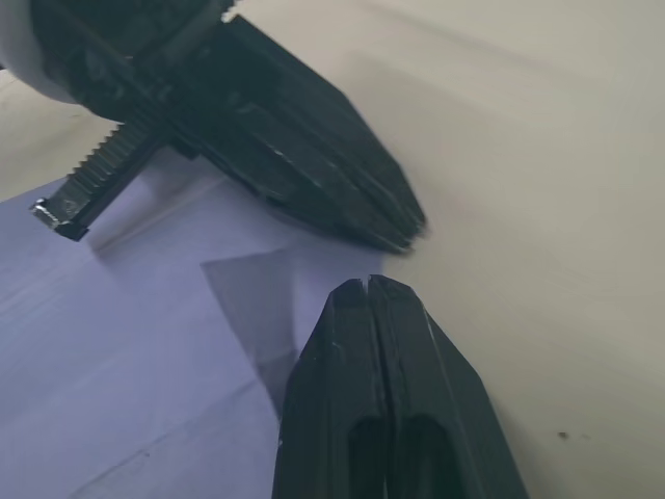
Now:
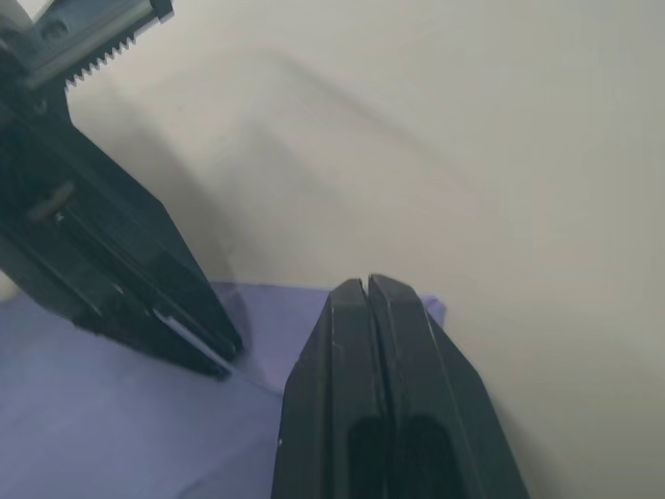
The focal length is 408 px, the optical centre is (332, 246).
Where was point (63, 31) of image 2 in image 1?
out of view
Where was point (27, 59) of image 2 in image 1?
out of view
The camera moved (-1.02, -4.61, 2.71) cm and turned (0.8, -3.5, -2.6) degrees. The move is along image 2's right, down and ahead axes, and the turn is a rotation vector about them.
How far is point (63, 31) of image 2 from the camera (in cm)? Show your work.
In image 1: out of view, so can't triangulate
Depth by eye: about 9.7 cm
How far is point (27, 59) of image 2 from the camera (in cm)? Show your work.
In image 1: out of view, so can't triangulate
Depth by eye: about 9.4 cm
